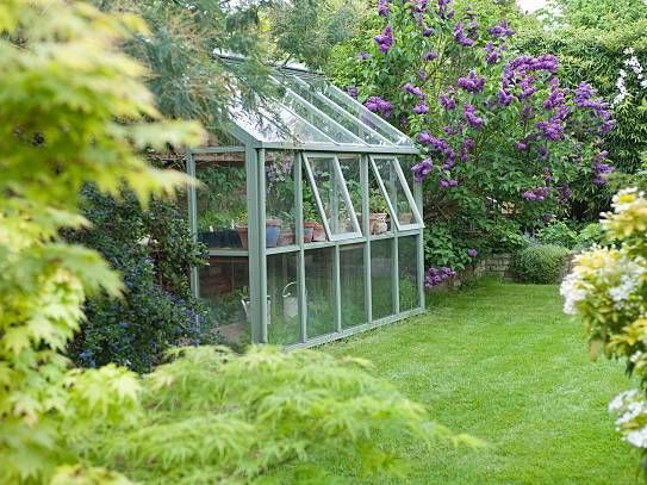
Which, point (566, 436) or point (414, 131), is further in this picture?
point (414, 131)

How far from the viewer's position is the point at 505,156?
11.3 m

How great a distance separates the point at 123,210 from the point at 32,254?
13.5ft

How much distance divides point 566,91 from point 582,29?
4948 mm

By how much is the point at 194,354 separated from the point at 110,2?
2.50m

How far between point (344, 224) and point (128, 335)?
3547 millimetres

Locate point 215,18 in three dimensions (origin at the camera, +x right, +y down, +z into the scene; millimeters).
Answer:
(-746, -1541, 6031)

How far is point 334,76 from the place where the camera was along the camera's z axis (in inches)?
494

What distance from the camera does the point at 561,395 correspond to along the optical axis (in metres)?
6.58

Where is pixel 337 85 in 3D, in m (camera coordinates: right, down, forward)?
(0.20, -2.19, 12.18)

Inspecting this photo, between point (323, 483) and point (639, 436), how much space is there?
127 cm

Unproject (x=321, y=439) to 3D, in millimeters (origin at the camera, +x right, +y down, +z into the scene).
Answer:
(-9, 709, 3157)

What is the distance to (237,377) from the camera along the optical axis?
133 inches

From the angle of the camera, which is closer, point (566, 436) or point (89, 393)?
point (89, 393)

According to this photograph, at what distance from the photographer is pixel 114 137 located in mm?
2183

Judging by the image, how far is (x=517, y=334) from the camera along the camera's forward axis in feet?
30.0

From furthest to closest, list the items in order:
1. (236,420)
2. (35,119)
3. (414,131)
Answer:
(414,131) > (236,420) > (35,119)

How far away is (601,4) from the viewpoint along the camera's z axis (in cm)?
2231

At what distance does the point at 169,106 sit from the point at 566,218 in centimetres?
1127

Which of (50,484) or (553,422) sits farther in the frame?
(553,422)

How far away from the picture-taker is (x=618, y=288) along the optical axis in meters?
3.77

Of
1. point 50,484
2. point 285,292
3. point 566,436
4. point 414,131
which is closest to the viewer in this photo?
point 50,484

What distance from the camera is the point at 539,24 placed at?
21286 mm
